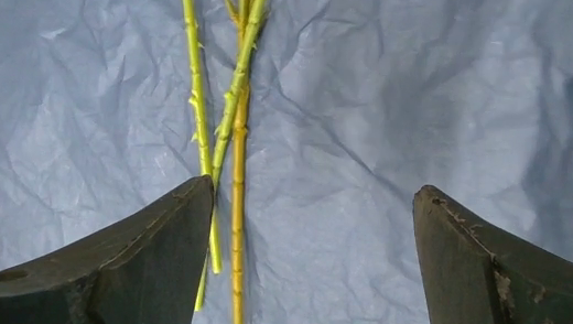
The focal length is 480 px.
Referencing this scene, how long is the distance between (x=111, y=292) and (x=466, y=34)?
0.507ft

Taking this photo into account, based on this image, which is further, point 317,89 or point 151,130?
point 151,130

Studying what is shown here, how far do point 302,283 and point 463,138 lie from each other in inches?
4.56

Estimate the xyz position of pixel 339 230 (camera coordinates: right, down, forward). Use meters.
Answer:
(0.027, 0.034, 0.238)

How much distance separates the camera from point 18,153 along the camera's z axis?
28.7cm

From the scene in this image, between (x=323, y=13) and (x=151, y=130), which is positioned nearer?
(x=323, y=13)

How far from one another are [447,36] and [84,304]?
0.160 metres

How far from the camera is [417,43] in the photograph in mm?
190

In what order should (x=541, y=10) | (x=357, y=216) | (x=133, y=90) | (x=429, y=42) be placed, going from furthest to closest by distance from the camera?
1. (x=133, y=90)
2. (x=357, y=216)
3. (x=429, y=42)
4. (x=541, y=10)

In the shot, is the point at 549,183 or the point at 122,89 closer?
the point at 549,183

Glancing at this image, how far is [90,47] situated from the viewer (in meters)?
0.259

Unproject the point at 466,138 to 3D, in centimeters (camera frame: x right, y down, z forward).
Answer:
(7.4, -1.0, 19.2)

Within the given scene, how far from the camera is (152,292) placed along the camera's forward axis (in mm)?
100

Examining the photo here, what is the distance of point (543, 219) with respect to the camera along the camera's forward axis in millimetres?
183

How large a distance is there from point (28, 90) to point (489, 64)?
24.5cm

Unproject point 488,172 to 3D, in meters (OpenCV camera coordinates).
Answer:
(0.084, 0.004, 0.192)

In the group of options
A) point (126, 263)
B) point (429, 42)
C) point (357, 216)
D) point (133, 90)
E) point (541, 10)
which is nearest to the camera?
point (126, 263)

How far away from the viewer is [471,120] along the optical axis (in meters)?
0.188

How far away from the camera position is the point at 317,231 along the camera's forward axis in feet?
0.797

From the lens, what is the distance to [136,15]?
24.6 centimetres

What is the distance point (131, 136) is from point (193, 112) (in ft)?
0.137

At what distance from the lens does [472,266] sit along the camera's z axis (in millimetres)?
91

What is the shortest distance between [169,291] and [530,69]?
0.145 meters
